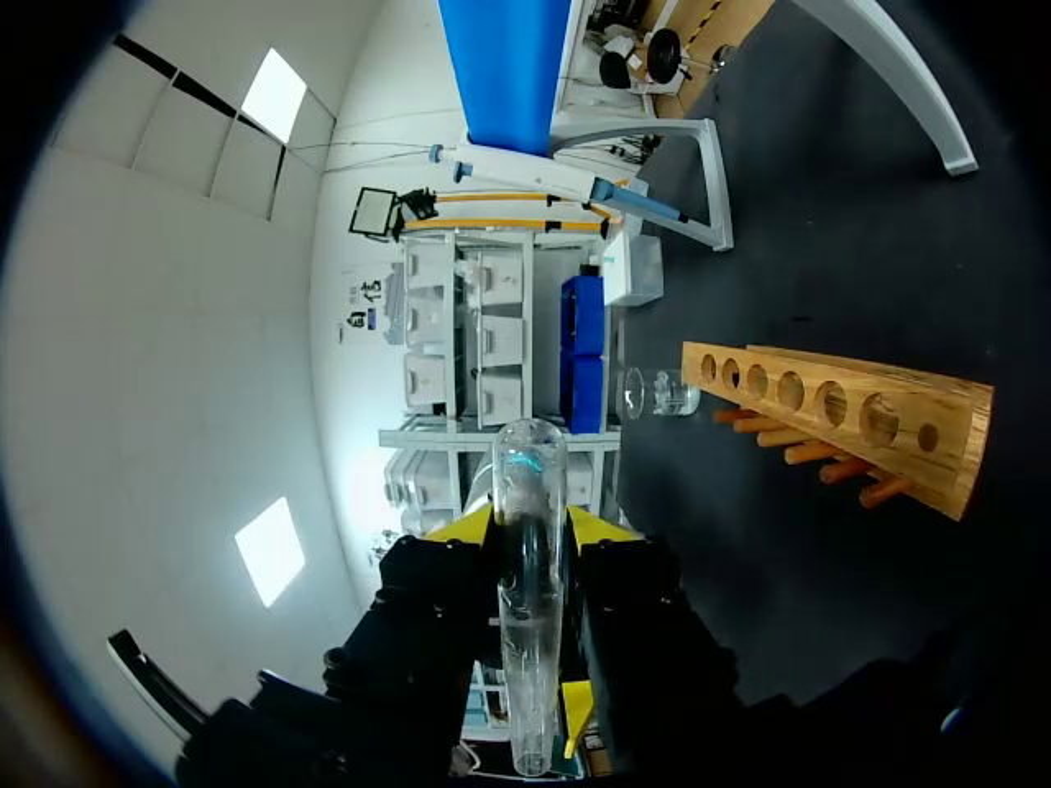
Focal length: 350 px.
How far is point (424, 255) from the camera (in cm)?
173.3
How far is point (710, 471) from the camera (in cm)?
36.1
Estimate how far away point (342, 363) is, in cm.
233.9
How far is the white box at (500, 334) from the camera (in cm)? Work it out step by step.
Physical size ≈ 24.3 cm
Endpoints: (500, 317), (500, 365)
Size in pixels = 365 − 317 = 48 px
Depth = focal length × physical size ÷ size in pixels = 350 × 24.3 ÷ 48 = 177.2 cm
